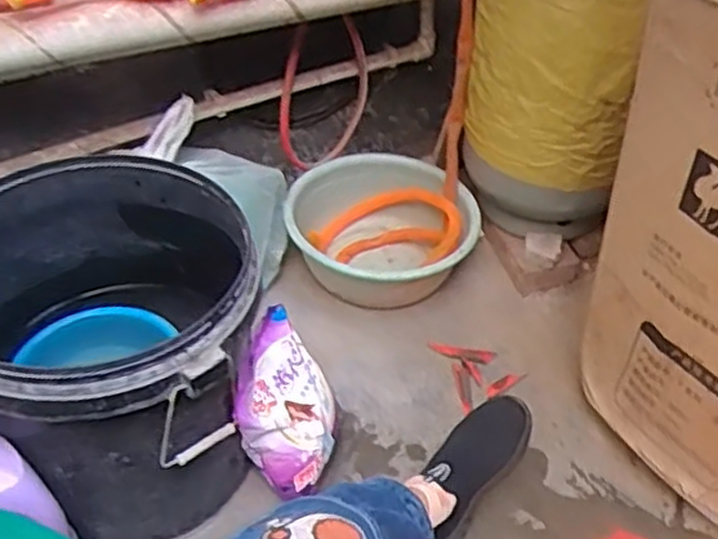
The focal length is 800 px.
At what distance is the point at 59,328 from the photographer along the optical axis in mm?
1100

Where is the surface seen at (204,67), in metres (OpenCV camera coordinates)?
(-0.230, -0.300, 1.221)

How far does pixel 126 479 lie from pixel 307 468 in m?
0.253

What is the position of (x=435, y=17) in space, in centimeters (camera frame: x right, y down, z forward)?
(13.6, -44.8, 144.9)

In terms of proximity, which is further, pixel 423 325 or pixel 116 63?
pixel 423 325

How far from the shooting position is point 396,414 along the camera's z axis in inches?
49.23

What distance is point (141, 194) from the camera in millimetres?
1046

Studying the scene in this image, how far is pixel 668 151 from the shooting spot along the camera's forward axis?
3.018 ft

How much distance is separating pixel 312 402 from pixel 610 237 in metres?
0.459

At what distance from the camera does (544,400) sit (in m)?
1.269

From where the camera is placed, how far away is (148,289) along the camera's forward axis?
114.8 cm

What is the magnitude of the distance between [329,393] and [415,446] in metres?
0.158

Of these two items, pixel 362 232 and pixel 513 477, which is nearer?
pixel 513 477

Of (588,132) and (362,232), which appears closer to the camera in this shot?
(588,132)

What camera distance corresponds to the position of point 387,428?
3.975 feet

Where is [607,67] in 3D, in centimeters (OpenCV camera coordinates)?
(36.5, -29.5, 117.9)

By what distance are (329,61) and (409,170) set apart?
24.6 centimetres

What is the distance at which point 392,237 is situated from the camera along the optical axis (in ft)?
4.883

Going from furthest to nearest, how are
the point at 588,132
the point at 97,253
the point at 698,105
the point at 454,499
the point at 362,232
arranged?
the point at 362,232, the point at 588,132, the point at 97,253, the point at 454,499, the point at 698,105

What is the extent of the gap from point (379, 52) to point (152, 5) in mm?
481

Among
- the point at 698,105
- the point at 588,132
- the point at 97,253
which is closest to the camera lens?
the point at 698,105

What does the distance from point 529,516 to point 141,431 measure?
22.30 inches

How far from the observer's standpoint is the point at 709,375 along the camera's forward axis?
97.1cm
